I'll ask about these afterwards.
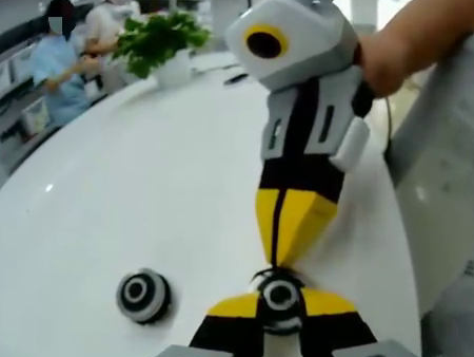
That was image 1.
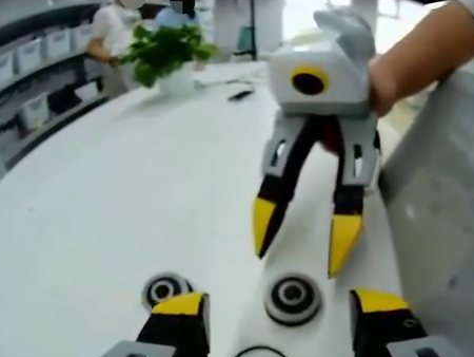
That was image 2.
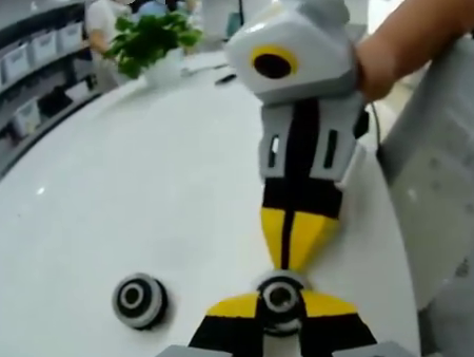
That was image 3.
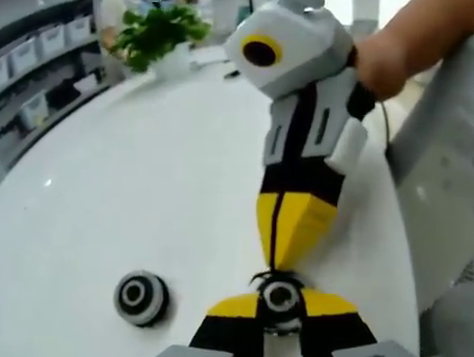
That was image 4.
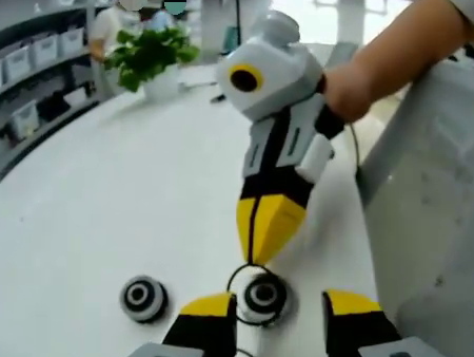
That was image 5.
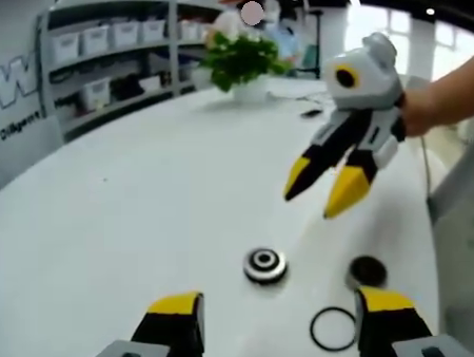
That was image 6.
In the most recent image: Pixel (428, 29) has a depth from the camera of 261.7 centimetres.
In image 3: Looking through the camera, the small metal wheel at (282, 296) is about 12.2 centimetres away.
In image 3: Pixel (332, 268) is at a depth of 14.2 centimetres.
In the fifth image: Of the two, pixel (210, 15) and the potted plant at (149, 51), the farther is pixel (210, 15).
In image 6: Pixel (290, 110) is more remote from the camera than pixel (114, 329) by 61.5 centimetres.
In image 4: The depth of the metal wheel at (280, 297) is 12.1 centimetres.
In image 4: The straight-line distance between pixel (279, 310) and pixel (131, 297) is 10.1 centimetres.
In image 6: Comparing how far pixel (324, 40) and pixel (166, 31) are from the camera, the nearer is pixel (166, 31).
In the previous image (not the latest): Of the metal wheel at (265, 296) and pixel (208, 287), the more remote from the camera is pixel (208, 287).
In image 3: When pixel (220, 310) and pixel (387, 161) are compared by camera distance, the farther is pixel (387, 161).
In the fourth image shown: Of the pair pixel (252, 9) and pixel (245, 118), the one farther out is pixel (252, 9).
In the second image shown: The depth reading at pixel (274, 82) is 15.4 centimetres.
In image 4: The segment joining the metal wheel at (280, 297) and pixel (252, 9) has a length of 218.4 centimetres.
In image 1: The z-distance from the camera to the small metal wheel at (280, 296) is 11.9 centimetres.
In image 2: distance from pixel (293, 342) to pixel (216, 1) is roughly 578.8 centimetres
